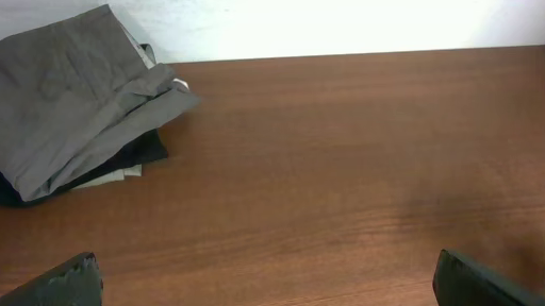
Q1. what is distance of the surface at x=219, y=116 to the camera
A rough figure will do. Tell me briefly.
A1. It's about 0.59 m away.

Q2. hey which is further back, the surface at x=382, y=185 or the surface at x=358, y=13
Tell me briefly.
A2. The surface at x=358, y=13 is the farther one.

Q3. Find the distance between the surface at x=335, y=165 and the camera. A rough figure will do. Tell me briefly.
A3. Roughly 0.54 m.

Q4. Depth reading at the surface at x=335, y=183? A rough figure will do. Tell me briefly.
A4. Depth: 0.52 m.

